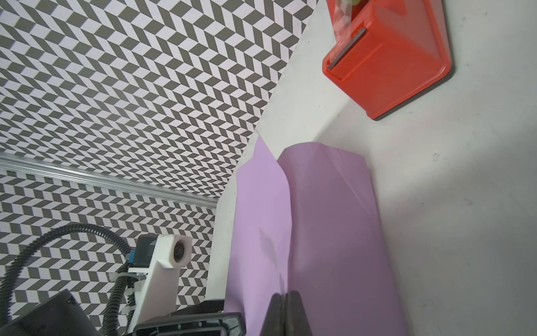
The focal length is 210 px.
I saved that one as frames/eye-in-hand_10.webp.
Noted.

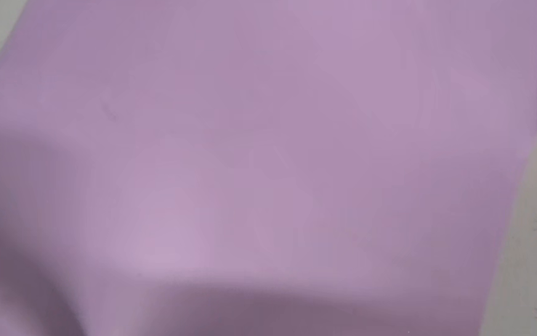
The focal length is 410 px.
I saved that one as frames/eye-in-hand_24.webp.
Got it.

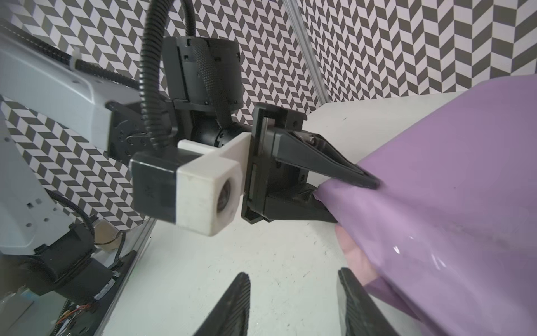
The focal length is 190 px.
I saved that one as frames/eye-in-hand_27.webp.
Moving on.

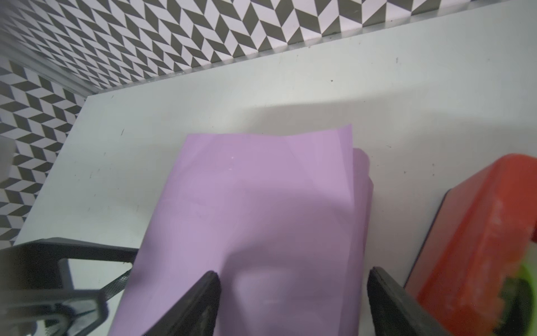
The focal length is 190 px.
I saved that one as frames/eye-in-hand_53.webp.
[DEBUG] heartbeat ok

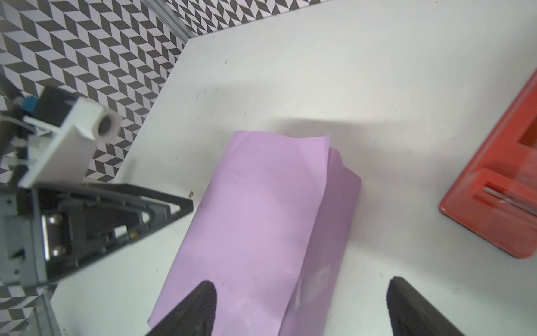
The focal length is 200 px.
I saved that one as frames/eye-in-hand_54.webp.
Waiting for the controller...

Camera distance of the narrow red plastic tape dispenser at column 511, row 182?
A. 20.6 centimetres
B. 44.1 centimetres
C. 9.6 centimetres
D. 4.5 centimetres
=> C
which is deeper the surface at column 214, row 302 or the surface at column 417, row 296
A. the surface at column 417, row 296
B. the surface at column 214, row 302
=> B
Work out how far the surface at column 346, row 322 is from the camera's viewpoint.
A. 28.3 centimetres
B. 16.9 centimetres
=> B
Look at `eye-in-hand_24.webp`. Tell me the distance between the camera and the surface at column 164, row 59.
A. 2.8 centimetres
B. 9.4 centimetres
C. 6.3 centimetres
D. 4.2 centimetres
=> B
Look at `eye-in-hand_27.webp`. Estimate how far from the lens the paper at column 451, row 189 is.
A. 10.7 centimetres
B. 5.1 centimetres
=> A
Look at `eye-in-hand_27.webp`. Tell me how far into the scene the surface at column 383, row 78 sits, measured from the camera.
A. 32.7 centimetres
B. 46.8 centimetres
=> B
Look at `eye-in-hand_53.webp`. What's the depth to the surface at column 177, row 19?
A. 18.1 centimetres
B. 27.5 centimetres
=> B
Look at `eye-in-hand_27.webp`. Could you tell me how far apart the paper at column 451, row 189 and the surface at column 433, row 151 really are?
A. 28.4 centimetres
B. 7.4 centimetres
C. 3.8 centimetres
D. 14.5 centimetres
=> C
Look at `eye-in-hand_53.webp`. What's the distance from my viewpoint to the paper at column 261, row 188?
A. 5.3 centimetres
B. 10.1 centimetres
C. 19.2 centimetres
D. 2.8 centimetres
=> B
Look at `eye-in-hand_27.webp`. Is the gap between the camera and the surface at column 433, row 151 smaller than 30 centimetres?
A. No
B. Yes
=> B
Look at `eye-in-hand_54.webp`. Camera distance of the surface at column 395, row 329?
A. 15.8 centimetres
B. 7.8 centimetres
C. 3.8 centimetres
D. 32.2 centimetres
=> B
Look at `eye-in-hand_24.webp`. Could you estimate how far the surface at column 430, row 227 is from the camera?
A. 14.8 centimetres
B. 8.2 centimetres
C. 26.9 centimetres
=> B
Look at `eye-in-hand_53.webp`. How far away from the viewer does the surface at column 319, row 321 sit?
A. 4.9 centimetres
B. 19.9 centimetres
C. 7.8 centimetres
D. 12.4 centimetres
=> C
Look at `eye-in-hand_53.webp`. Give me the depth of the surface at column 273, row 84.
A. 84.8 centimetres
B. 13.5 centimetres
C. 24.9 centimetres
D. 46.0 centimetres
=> C
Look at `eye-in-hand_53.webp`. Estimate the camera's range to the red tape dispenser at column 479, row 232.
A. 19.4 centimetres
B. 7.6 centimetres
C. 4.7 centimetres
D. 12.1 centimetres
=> B
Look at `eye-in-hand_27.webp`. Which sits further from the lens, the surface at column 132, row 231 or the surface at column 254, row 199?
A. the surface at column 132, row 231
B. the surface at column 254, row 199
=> A
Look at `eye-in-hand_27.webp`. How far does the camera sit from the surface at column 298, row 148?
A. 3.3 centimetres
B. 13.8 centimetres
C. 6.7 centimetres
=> B
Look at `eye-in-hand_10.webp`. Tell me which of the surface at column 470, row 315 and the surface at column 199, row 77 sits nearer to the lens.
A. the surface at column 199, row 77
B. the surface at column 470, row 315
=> B
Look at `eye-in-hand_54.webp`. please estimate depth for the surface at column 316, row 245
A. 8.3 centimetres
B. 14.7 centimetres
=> B
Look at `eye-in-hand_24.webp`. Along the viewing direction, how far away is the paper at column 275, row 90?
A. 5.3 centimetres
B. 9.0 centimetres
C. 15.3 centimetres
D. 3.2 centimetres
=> B
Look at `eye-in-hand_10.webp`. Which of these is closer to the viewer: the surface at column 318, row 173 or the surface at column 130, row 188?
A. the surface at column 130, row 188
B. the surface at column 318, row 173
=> B
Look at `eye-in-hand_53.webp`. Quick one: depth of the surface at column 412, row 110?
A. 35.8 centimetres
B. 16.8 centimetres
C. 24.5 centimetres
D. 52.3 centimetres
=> B
